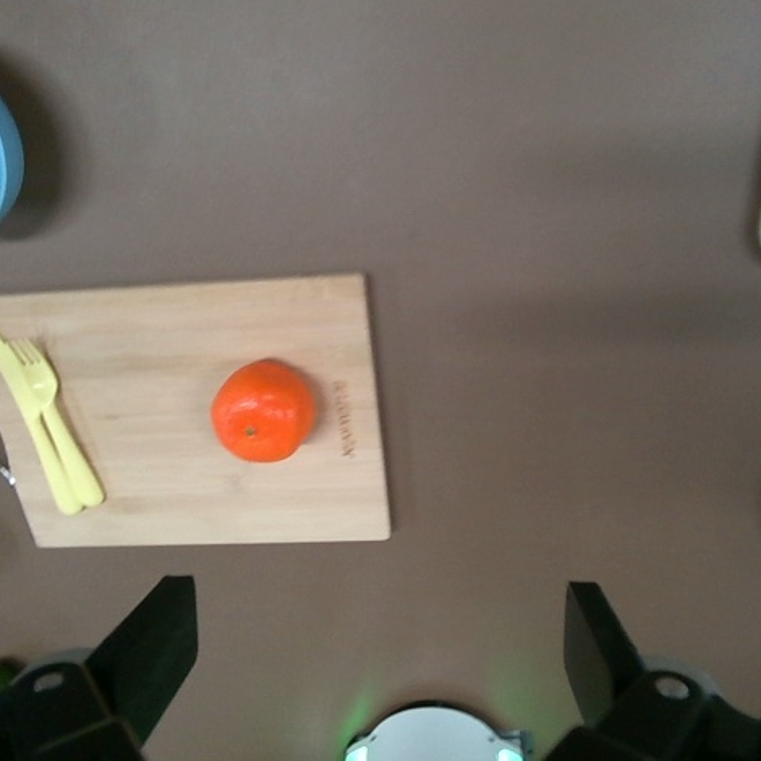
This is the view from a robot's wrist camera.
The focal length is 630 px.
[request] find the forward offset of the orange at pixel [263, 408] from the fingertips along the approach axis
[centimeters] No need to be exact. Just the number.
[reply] 29
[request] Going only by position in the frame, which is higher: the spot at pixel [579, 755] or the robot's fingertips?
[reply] the robot's fingertips
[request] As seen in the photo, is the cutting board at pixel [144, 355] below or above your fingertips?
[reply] above
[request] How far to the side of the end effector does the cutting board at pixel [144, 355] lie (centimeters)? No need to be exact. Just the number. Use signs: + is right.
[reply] -21
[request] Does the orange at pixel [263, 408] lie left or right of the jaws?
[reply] left
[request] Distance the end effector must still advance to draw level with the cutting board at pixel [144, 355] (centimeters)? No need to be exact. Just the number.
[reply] 34
